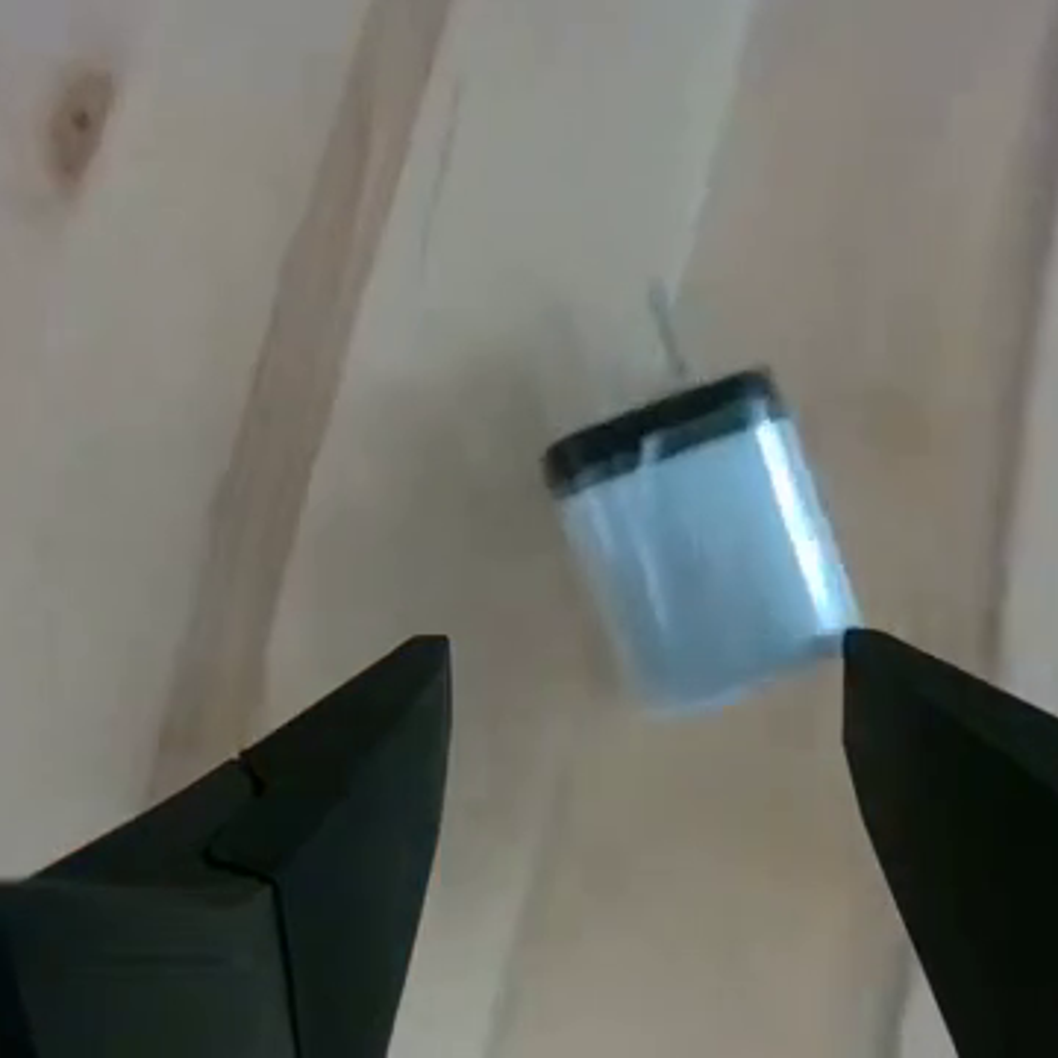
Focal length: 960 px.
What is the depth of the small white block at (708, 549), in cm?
11.3
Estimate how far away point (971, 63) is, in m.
0.148
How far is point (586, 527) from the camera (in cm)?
11.5
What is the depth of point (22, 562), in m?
0.139
